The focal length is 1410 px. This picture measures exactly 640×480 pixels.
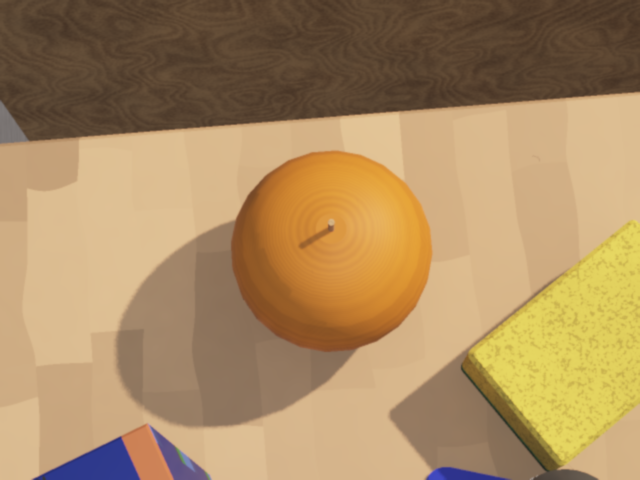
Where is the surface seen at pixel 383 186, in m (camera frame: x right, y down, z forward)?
(0.025, -0.021, 0.557)

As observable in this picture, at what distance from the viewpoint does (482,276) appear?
0.616m

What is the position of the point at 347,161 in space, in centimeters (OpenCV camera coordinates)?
(1.1, -3.1, 56.2)

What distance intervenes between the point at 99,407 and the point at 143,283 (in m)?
0.057

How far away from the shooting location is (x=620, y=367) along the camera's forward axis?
568mm

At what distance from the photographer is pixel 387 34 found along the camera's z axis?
37.62 inches

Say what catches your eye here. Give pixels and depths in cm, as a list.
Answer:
- sponge (568, 355): 56.9 cm

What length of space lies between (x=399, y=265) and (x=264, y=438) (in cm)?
10.6

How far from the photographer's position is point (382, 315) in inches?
21.86

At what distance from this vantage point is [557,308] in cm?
57.4

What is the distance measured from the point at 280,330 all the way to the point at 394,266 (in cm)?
5.4

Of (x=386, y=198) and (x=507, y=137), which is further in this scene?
(x=507, y=137)

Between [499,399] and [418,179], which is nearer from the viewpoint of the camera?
[499,399]

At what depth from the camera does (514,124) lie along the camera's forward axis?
633 millimetres

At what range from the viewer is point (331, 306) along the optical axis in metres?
0.546

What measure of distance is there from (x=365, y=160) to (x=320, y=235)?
44 millimetres

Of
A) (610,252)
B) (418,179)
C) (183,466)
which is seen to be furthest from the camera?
(418,179)

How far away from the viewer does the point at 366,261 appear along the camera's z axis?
543 millimetres
